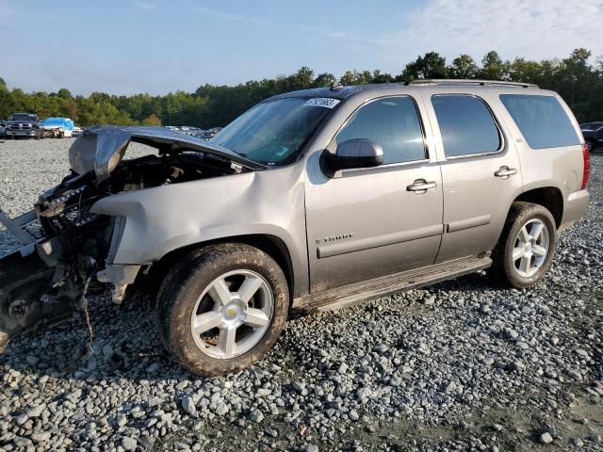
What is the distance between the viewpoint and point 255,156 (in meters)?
3.53

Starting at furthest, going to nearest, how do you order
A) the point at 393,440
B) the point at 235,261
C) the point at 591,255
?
the point at 591,255, the point at 235,261, the point at 393,440

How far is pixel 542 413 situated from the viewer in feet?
8.83

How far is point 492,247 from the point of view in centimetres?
427

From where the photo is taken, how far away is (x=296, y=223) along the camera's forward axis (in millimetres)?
3109

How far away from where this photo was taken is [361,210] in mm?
3324

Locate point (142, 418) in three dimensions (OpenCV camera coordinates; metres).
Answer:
(-0.88, 1.07, 2.61)

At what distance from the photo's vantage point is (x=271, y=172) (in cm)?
307

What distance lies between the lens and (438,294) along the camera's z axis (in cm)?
438

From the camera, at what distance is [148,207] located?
272 centimetres

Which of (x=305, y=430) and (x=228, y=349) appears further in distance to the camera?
(x=228, y=349)

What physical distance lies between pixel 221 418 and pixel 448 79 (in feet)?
11.4

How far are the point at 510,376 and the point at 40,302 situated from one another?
305cm

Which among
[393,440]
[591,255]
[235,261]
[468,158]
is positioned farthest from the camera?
[591,255]

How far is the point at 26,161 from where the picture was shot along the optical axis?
16.2 metres

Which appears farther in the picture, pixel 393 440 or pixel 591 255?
pixel 591 255

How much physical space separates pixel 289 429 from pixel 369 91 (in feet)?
8.04

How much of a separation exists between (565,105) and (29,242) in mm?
4942

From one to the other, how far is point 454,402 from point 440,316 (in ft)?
3.88

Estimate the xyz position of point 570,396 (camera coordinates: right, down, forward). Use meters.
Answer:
(1.63, 1.04, 2.85)

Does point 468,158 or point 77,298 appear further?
point 468,158

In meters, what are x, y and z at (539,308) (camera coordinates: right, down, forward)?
(2.07, 0.72, 4.09)

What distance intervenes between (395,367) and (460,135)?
200 cm
